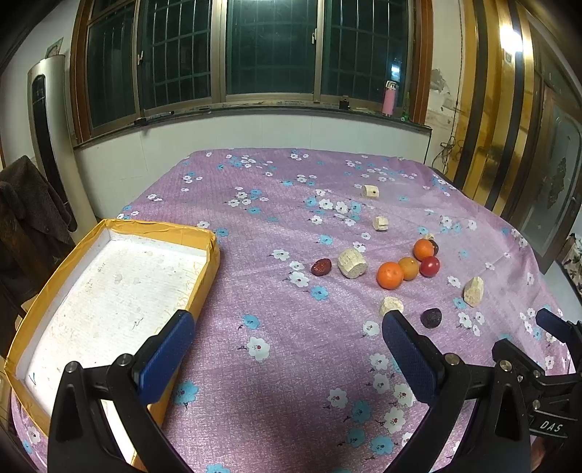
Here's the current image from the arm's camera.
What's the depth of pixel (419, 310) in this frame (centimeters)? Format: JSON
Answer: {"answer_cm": 22.3}
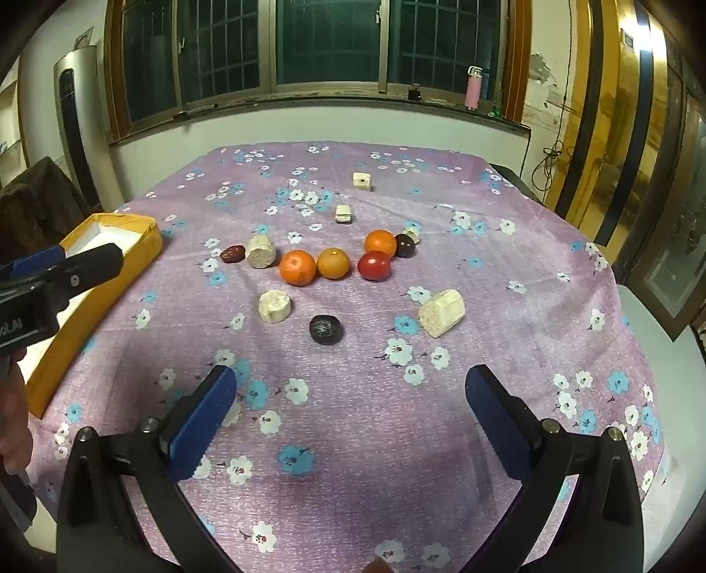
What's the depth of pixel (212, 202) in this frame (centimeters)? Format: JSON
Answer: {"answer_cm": 39.8}
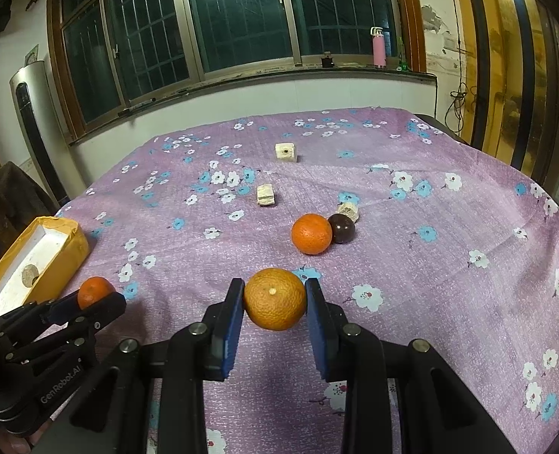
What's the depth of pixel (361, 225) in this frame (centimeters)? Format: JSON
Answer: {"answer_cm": 21.0}
